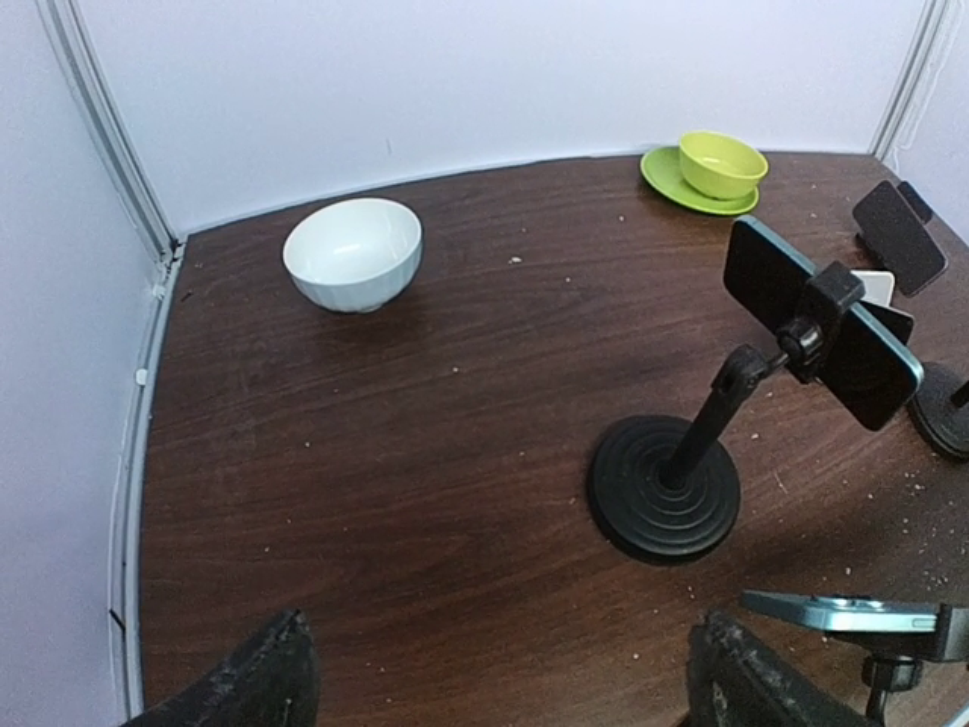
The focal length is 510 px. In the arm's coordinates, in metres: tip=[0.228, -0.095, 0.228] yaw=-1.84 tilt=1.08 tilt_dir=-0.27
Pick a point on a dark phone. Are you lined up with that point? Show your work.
Dark phone: at (872, 368)
Where the gripper would land if lowered vertically: (502, 690)
Gap right in the image ≈ 0.199 m
Gap up in the image ≈ 0.128 m
Image right, in the arm's axes = (cos(yaw), sin(yaw)) = (cos(-1.84), sin(-1.84)) = (-0.266, -0.964)
Image up, in the arm's axes = (-sin(yaw), cos(yaw)) = (0.964, -0.266)
Move = gap right * image right + gap up * image up = 0.199 * (-0.266, -0.964) + 0.128 * (0.964, -0.266) = (0.070, -0.226) m
New position = tip + move = (0.228, -0.095) + (0.070, -0.226) = (0.298, -0.321) m
Length of the move = sqrt(0.070^2 + (-0.226)^2) = 0.237 m
Lined up (within 0.02 m)? 0.237 >= 0.02, so no
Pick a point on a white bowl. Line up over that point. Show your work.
White bowl: at (352, 253)
Where the gripper would land if lowered vertically: (502, 690)
Gap right in the image ≈ -0.137 m
Gap up in the image ≈ 0.348 m
Image right, in the arm's axes = (cos(yaw), sin(yaw)) = (cos(-1.84), sin(-1.84)) = (-0.266, -0.964)
Image up, in the arm's axes = (-sin(yaw), cos(yaw)) = (0.964, -0.266)
Move = gap right * image right + gap up * image up = -0.137 * (-0.266, -0.964) + 0.348 * (0.964, -0.266) = (0.372, 0.040) m
New position = tip + move = (0.228, -0.095) + (0.372, 0.040) = (0.600, -0.055) m
Length of the move = sqrt(0.372^2 + 0.040^2) = 0.374 m
Lined up before moving (within 0.02 m)? 0.374 >= 0.02, so no
